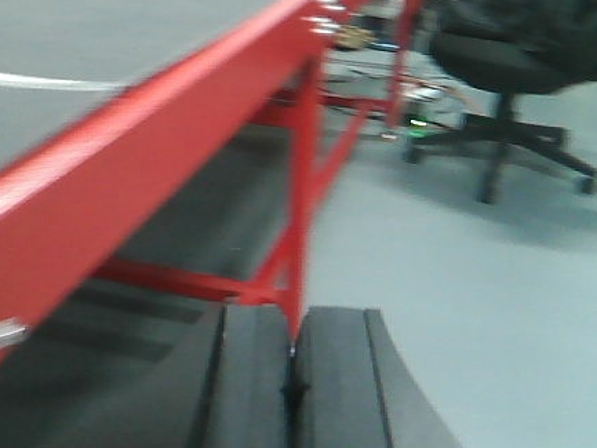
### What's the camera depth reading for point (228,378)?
That's 0.10 m.

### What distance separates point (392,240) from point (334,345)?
I'd say 1.96 m.

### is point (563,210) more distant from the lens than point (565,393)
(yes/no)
Yes.

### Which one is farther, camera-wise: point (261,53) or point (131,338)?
Point (131,338) is the more distant one.

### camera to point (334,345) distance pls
It's 0.11 m away.

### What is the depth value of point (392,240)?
Depth: 2.04 m.

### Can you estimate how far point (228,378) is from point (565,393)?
Roughly 1.57 m in a straight line.

